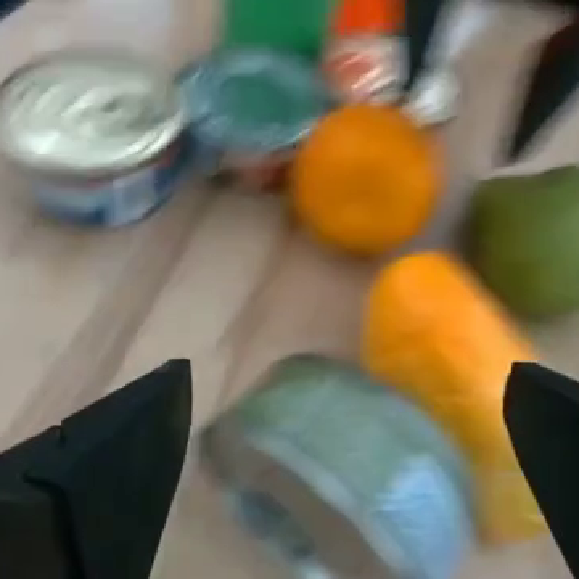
1. What's the z-distance of the green pear from the camera?
0.230m
2. Sighting down the gripper, is the silver-lidded tin can located at x=87, y=106 within 0.05m of that line? True or false?
False
3. Hey, is the orange-yellow fruit located at x=444, y=346 within 0.2m of your fingertips right now? True or false?
True
4. What's the spacing between the jaw tips and the orange located at x=365, y=168?
0.144m
5. Quick one: lateral offset from the jaws to the green pear?
Right by 0.106m
